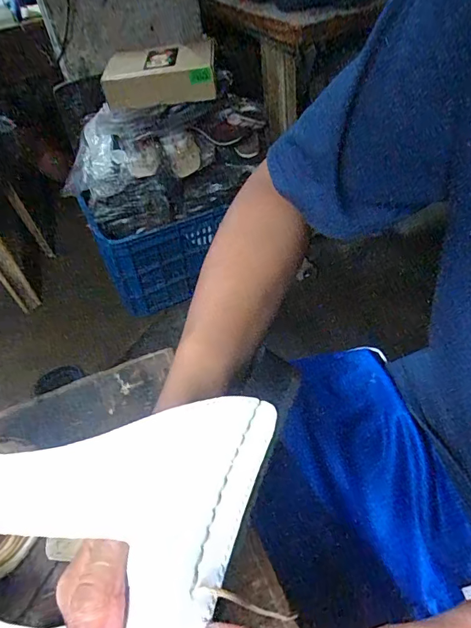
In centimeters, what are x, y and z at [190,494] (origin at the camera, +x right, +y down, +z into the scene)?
(-2.1, 8.3, 20.0)

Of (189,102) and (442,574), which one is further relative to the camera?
(189,102)

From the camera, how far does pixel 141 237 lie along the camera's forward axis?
117.0cm

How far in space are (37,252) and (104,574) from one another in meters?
1.284

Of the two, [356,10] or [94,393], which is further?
[356,10]

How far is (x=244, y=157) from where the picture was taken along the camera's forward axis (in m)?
1.133

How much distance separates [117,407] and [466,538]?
0.300 metres

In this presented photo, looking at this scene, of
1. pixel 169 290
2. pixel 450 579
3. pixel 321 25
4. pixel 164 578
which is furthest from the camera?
pixel 169 290

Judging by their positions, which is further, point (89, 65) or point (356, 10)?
point (89, 65)

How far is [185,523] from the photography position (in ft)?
0.627

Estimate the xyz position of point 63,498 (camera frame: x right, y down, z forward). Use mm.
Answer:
(-72, 77, 181)

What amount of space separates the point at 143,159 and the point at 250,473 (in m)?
1.003

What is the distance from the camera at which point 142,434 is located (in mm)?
205

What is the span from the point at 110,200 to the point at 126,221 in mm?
69

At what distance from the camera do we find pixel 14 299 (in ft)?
4.576

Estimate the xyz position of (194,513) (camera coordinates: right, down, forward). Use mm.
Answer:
(-18, 90, 195)

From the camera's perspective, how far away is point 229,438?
0.226 meters

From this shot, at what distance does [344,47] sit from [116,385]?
3.125 ft

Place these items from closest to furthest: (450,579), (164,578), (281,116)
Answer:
(164,578) → (450,579) → (281,116)

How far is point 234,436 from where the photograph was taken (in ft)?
0.746

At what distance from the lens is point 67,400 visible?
35.0 cm

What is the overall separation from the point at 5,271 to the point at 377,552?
131.2 centimetres

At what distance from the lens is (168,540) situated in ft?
0.603
